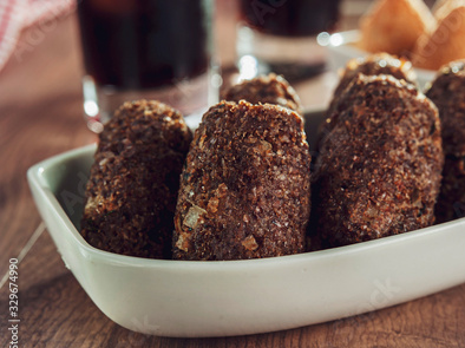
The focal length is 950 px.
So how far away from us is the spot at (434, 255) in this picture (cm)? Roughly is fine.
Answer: around 36 cm
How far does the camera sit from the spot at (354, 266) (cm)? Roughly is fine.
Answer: around 34 cm
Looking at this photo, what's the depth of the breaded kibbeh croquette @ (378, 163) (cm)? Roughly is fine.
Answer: around 37 cm
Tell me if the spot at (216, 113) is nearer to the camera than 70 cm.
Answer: yes
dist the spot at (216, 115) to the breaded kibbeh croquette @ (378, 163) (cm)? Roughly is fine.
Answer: around 6 cm
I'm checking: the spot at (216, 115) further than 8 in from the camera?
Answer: yes
